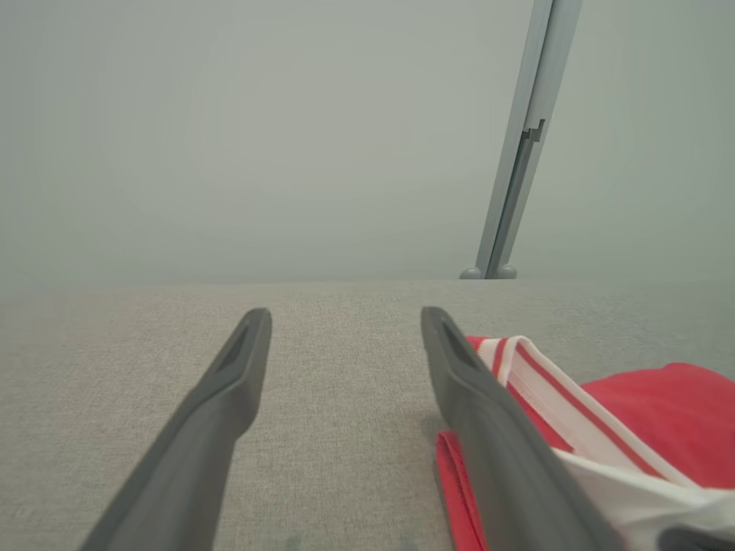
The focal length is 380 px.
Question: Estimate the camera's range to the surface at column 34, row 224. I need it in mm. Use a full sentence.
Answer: The surface at column 34, row 224 is at a depth of 555 mm.

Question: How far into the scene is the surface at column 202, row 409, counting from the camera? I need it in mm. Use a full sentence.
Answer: Along the camera's viewing axis, the surface at column 202, row 409 is 69 mm out.

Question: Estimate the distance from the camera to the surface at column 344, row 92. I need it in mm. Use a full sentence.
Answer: Seen from the camera, the surface at column 344, row 92 lies at a depth of 561 mm.

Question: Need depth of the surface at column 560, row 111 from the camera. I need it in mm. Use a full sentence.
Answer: Along the camera's viewing axis, the surface at column 560, row 111 is 633 mm out.

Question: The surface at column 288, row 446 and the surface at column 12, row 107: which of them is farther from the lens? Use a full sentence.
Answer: In this photo, of the surface at column 288, row 446 and the surface at column 12, row 107, the more distant one is the surface at column 12, row 107.

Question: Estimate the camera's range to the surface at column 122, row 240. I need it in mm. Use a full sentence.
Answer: From where the picture was taken, the surface at column 122, row 240 is about 593 mm away.

